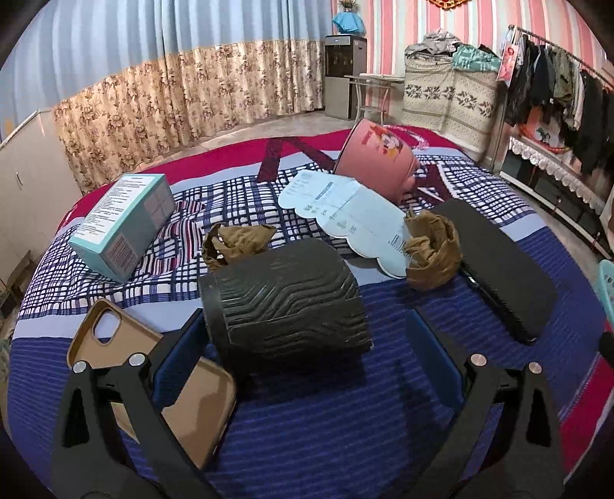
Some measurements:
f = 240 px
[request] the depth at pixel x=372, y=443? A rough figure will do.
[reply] 9 centimeters
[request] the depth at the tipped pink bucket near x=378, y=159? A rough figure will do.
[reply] 19 centimeters
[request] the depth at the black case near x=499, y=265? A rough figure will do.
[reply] 15 centimeters
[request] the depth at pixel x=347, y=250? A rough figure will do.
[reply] 19 centimeters
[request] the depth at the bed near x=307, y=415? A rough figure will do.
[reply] 10 centimeters
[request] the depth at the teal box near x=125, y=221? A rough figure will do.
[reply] 16 centimeters
